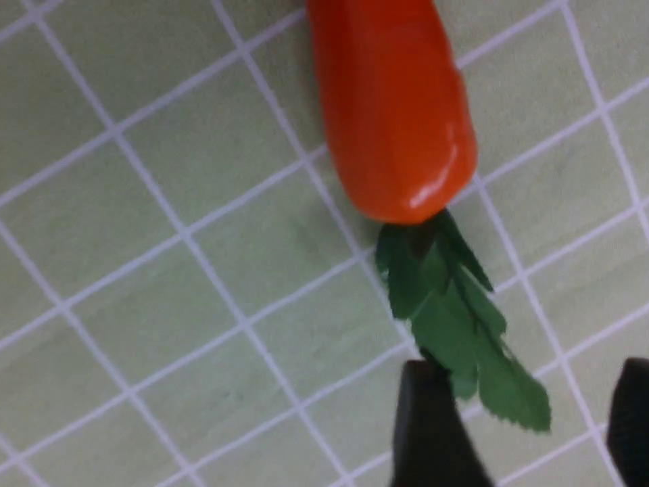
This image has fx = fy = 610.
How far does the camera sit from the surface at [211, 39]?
Close to 18.4 cm.
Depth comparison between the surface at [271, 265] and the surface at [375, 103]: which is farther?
It's the surface at [271, 265].
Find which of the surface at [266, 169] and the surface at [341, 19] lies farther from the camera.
The surface at [266, 169] sits farther back.
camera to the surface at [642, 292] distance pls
Close to 23.5 cm.
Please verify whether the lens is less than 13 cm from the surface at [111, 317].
No
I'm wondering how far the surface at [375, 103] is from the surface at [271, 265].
It's about 7.0 cm.
